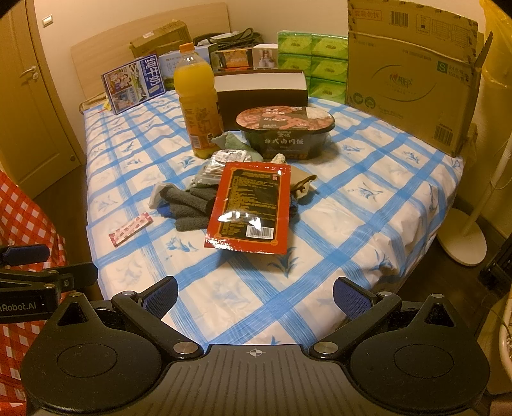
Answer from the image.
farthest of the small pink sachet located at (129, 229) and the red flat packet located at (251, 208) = small pink sachet
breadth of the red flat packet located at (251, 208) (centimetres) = 11
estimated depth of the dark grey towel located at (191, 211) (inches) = 16
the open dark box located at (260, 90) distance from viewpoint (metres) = 0.52
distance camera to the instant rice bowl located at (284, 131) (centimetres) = 44
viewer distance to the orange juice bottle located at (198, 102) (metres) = 0.45
